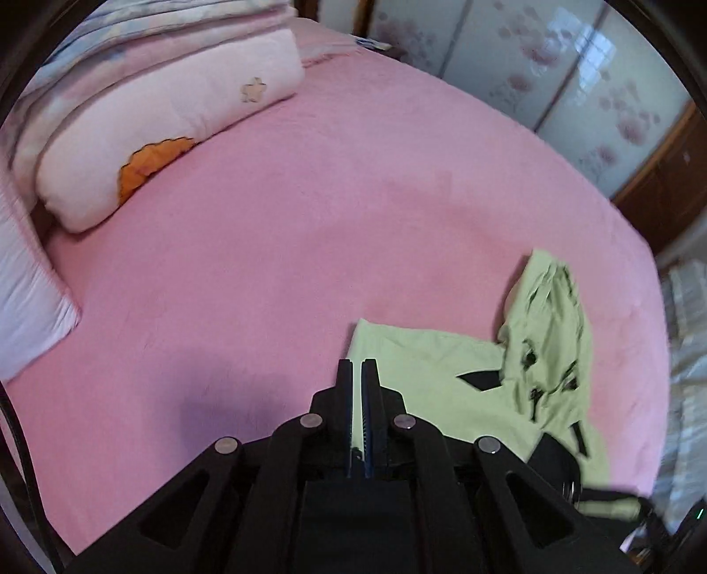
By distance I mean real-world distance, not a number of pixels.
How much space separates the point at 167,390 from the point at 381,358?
25.1cm

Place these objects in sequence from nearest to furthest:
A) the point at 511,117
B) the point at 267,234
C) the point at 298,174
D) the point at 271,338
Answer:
1. the point at 271,338
2. the point at 267,234
3. the point at 298,174
4. the point at 511,117

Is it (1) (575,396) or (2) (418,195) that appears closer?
(1) (575,396)

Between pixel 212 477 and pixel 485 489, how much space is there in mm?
68

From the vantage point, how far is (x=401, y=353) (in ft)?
0.994

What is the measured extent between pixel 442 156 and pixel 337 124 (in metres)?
0.243

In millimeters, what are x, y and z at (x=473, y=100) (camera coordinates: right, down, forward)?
(484, -797, 790)

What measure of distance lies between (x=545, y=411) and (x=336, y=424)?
38.1 cm

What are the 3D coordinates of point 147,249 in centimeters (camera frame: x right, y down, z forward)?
(-29.8, -7.3, 30.8)

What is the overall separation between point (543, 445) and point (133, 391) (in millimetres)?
533

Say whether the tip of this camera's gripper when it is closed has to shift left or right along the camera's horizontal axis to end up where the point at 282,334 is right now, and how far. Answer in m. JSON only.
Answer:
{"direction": "left", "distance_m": 0.079}

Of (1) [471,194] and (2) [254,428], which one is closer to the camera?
(2) [254,428]

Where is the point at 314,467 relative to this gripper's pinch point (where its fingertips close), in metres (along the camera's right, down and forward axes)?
(-0.010, 0.011, -0.067)

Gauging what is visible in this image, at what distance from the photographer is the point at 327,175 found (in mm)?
423

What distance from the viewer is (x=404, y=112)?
0.592 metres

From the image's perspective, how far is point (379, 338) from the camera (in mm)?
309

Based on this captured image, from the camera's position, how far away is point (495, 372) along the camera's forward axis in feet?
1.012

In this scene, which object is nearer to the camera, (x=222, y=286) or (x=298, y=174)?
(x=222, y=286)

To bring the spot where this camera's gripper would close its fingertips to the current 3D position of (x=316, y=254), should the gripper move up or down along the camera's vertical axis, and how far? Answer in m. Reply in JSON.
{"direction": "up", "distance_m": 0.093}

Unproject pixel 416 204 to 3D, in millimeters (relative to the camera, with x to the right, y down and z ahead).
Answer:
(107, -159, 428)

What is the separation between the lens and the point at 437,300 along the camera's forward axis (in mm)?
352

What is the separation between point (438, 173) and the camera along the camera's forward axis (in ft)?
1.587

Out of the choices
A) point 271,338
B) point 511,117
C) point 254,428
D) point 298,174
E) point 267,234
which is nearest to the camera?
point 254,428

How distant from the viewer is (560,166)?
0.708 meters

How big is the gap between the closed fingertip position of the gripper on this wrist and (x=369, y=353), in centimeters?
17.1

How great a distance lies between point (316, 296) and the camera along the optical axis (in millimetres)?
324

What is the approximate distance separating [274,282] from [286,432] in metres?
0.269
